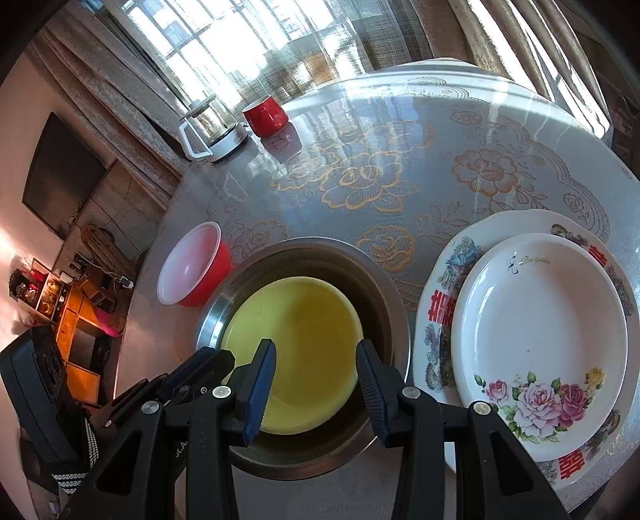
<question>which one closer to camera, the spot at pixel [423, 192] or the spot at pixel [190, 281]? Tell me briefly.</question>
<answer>Closer: the spot at pixel [423, 192]</answer>
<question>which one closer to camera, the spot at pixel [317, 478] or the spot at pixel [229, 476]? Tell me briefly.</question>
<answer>Closer: the spot at pixel [229, 476]</answer>
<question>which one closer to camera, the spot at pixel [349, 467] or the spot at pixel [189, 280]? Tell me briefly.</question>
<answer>Closer: the spot at pixel [349, 467]</answer>
